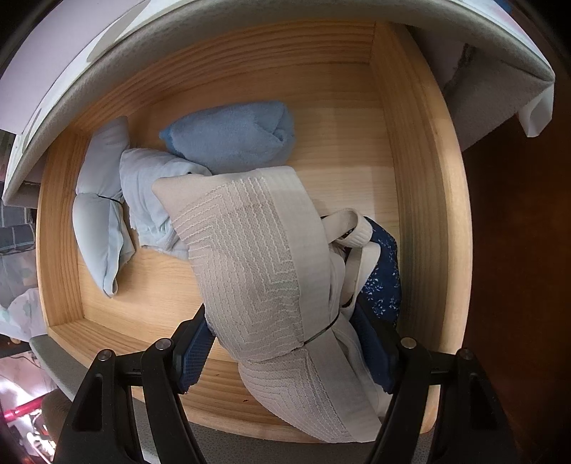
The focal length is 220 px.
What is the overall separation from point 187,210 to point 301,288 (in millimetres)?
54

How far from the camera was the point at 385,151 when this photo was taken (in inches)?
5.83

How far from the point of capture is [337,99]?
0.503ft

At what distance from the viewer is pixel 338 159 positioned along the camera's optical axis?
0.505ft

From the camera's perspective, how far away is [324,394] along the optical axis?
0.068 m

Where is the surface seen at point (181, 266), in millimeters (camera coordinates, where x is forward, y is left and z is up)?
(174, 87, -23)

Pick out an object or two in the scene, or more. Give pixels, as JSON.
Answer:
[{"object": "wooden drawer", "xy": [417, 171]}, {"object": "blue roll", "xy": [232, 137]}]

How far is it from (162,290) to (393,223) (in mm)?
206

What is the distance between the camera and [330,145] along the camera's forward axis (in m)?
0.154

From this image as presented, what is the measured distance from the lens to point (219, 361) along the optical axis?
17.2 centimetres

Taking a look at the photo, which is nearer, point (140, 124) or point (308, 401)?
point (308, 401)

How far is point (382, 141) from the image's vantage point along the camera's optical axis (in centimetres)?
14.8

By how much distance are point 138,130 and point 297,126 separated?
0.186 meters

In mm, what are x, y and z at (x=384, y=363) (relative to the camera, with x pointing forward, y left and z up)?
(63, -36, -44)

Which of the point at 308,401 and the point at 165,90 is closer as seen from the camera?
the point at 308,401

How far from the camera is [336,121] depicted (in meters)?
0.153

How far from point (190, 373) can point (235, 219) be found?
0.060 m
